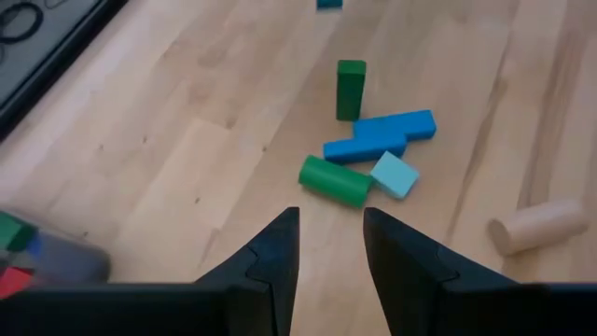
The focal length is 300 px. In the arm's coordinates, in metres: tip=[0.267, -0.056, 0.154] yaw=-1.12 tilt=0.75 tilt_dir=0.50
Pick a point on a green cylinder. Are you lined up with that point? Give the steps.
Green cylinder: at (335, 179)
Spot straight below the gripper: (323, 268)
Error right in the image ≈ 0.012 m
Error up in the image ≈ 0.072 m
Image right, in the arm's axes = (cos(yaw), sin(yaw)) = (cos(-1.12), sin(-1.12)) = (0.436, -0.900)
Image up, in the arm's axes = (-sin(yaw), cos(yaw)) = (0.900, 0.436)
Move = error right * image right + error up * image up = 0.012 * (0.436, -0.900) + 0.072 * (0.900, 0.436) = (0.070, 0.021) m
Target = tip + move = (0.267, -0.056) + (0.070, 0.021) = (0.337, -0.035) m
Length of the move = sqrt(0.070^2 + 0.021^2) = 0.073 m
Lined up (within 0.02 m)? 0.073 >= 0.02, so no
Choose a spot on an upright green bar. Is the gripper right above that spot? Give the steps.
Upright green bar: at (351, 89)
Spot straight below the gripper: (323, 268)
Error right in the image ≈ 0.029 m
Error up in the image ≈ 0.145 m
Image right, in the arm's axes = (cos(yaw), sin(yaw)) = (cos(-1.12), sin(-1.12)) = (0.436, -0.900)
Image up, in the arm's axes = (-sin(yaw), cos(yaw)) = (0.900, 0.436)
Move = error right * image right + error up * image up = 0.029 * (0.436, -0.900) + 0.145 * (0.900, 0.436) = (0.143, 0.037) m
Target = tip + move = (0.267, -0.056) + (0.143, 0.037) = (0.410, -0.019) m
Length of the move = sqrt(0.143^2 + 0.037^2) = 0.148 m
Lined up (within 0.02 m)? 0.148 >= 0.02, so no
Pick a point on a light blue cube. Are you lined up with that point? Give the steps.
Light blue cube: at (395, 175)
Spot straight below the gripper: (323, 268)
Error right in the image ≈ 0.067 m
Error up in the image ≈ 0.076 m
Image right, in the arm's axes = (cos(yaw), sin(yaw)) = (cos(-1.12), sin(-1.12)) = (0.436, -0.900)
Image up, in the arm's axes = (-sin(yaw), cos(yaw)) = (0.900, 0.436)
Move = error right * image right + error up * image up = 0.067 * (0.436, -0.900) + 0.076 * (0.900, 0.436) = (0.098, -0.027) m
Target = tip + move = (0.267, -0.056) + (0.098, -0.027) = (0.365, -0.083) m
Length of the move = sqrt(0.098^2 + (-0.027)^2) = 0.102 m
Lined up (within 0.02 m)? 0.102 >= 0.02, so no
